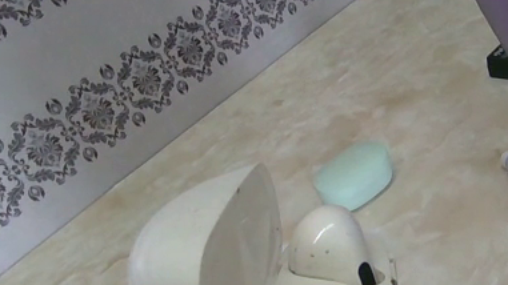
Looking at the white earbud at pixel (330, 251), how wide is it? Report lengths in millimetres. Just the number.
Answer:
13
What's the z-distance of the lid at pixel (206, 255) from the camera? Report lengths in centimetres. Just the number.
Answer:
6.7
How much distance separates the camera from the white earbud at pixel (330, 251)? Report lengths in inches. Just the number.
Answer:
3.4
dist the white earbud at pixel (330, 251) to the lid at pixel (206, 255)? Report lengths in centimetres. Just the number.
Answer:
2.5
